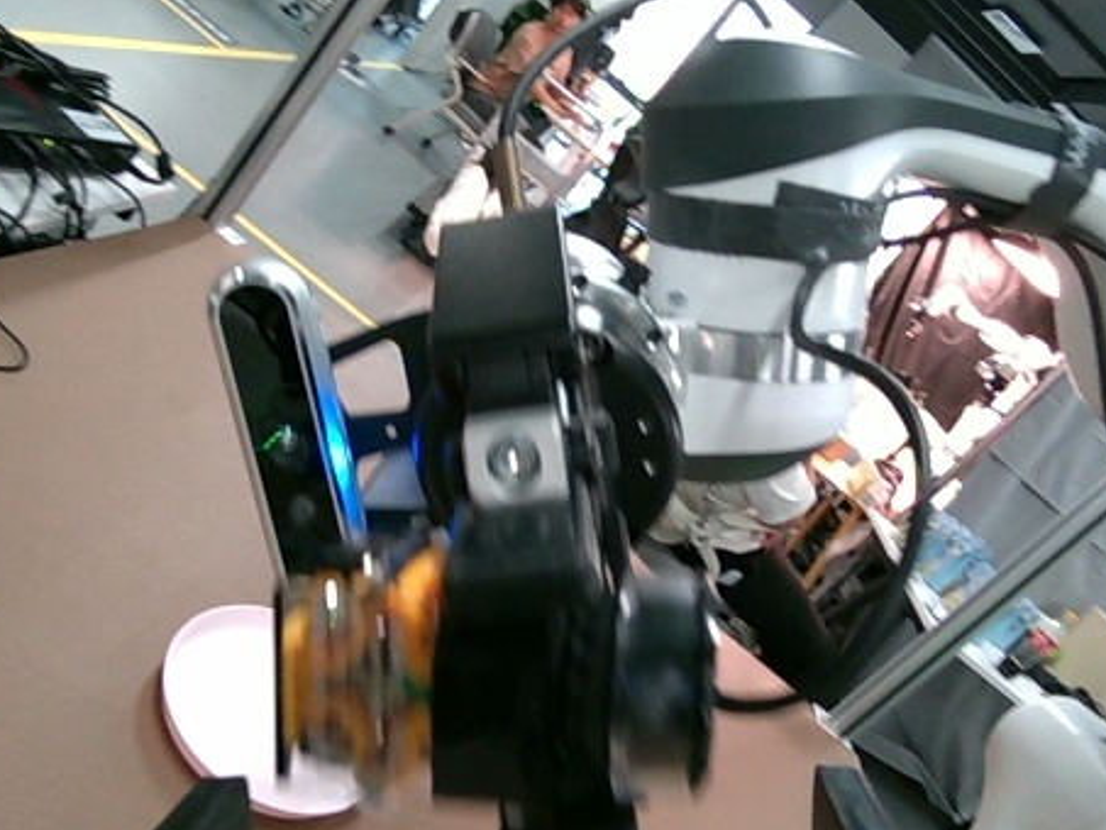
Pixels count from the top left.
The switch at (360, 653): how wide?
3.7 centimeters
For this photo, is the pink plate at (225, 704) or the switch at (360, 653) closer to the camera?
the switch
